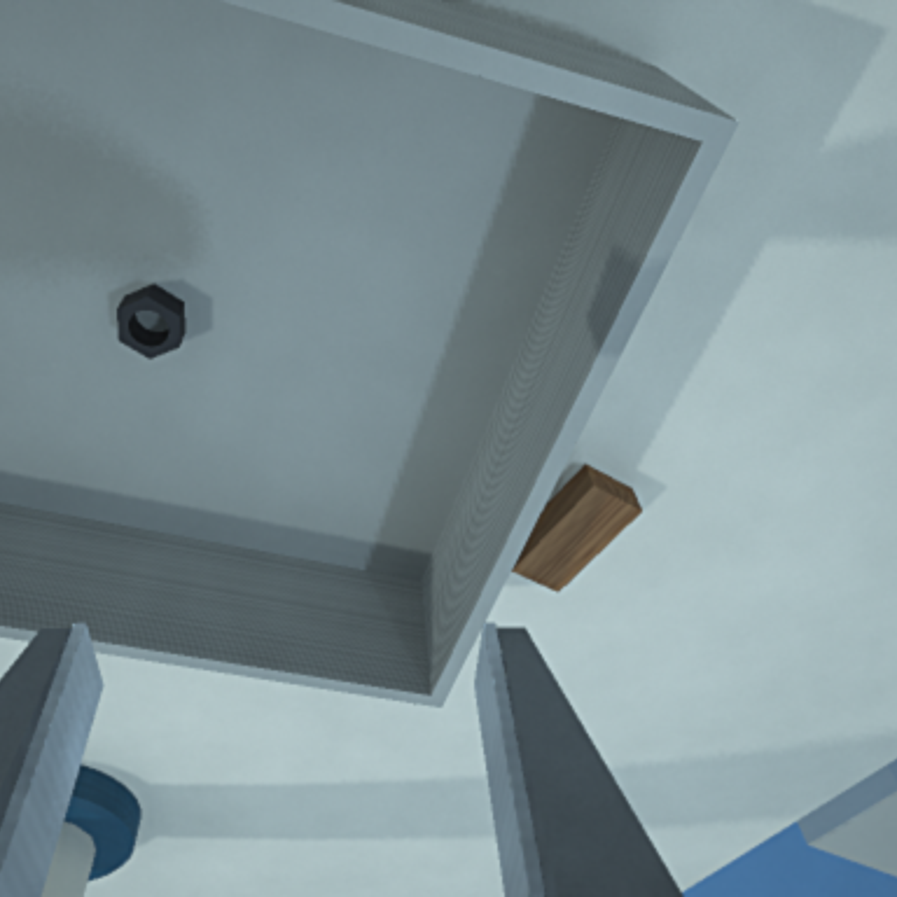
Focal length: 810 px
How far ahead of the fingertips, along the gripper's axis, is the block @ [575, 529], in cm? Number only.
13.8
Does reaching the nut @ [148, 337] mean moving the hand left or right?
left
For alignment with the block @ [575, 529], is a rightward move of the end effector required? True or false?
true
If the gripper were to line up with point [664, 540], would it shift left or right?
right
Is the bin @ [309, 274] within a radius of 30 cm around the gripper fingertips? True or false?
true
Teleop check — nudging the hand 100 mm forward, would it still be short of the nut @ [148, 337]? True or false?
true
